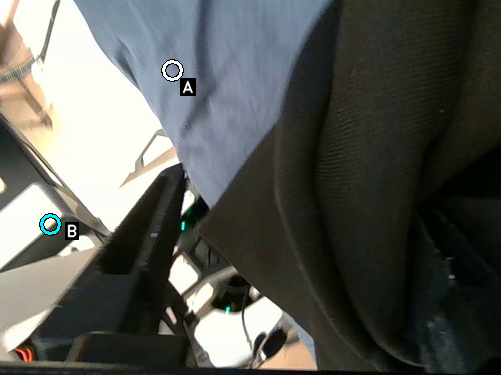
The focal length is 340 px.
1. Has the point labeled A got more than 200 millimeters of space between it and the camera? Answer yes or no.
Yes.
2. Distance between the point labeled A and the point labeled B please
260 millimeters.
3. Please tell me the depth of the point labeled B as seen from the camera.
396 millimeters.
